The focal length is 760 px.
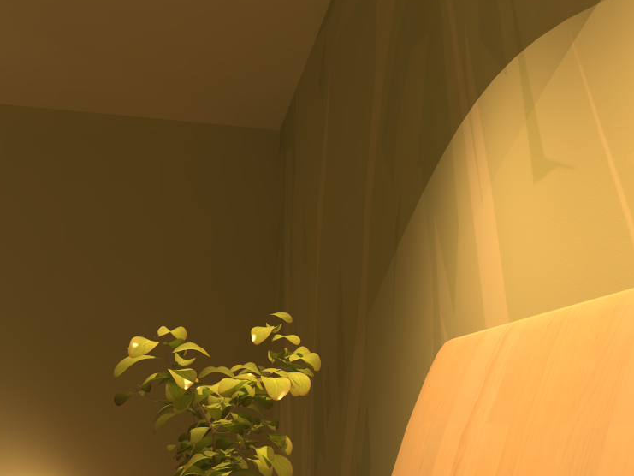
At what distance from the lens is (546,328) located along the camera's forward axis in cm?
99

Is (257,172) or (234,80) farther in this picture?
(257,172)

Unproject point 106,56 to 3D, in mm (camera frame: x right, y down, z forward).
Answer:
(-978, -842, 3633)

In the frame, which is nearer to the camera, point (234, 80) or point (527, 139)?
point (527, 139)

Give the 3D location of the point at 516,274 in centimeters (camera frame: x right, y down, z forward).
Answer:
(33, 6, 125)

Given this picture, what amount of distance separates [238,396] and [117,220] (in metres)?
2.93

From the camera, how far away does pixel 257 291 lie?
4.23m

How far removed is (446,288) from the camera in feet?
5.17

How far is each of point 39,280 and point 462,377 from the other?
3288 mm

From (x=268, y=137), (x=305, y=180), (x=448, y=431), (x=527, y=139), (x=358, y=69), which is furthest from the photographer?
(x=268, y=137)

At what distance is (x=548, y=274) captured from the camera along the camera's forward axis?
1141 mm

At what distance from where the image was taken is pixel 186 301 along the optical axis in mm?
4142

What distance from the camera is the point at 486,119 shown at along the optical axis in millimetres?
1421

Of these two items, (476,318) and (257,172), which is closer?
(476,318)

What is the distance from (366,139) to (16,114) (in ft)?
8.48

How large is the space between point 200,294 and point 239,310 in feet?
0.75

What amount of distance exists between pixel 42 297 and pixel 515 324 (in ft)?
11.1

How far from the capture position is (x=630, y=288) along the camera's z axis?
852mm

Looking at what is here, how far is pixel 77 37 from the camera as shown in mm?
3457

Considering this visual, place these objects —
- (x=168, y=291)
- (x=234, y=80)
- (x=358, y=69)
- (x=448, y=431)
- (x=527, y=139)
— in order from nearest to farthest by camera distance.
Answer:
1. (x=448, y=431)
2. (x=527, y=139)
3. (x=358, y=69)
4. (x=234, y=80)
5. (x=168, y=291)

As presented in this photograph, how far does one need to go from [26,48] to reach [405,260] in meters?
2.47

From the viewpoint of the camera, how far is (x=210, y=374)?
4.08 metres

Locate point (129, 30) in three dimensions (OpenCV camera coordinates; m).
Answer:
(-0.81, -0.90, 3.38)
